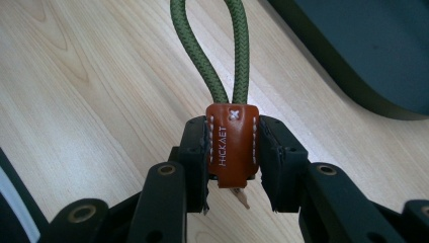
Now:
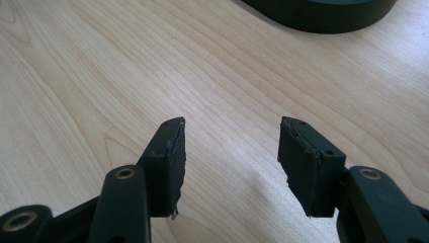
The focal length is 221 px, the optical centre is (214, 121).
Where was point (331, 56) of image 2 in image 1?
[392, 147]
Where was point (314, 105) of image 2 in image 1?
hidden
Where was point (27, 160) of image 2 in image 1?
hidden
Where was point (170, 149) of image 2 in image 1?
on the gripper
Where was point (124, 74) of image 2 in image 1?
hidden
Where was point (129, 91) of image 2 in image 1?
hidden
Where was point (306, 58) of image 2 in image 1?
[367, 146]
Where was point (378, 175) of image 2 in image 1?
on the gripper
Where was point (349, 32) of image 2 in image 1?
[418, 121]
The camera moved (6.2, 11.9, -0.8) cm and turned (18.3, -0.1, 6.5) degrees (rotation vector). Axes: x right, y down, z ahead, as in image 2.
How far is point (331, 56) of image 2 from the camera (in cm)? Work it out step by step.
Match in image 1: (392, 147)
Lens distortion: small
Corrected for the turn = (392, 147) rotated by (-18.3, 0.1, -6.5) degrees = (413, 201)
Parallax in y = 201 - 56 = 145 px
Pixels from centre = 201 - 121 = 80 px
Depth = (focal length * move down - pixels from centre * move ahead) / parallax = (221 * 11.9 - 80 * (-0.8)) / 145 = (2629.9 - (-64)) / 145 = 2693.9 / 145 = 18.6 cm
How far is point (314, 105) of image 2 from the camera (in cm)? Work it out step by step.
Match in image 1: hidden, so can't triangulate
Estimated depth ≈ 16.6 cm
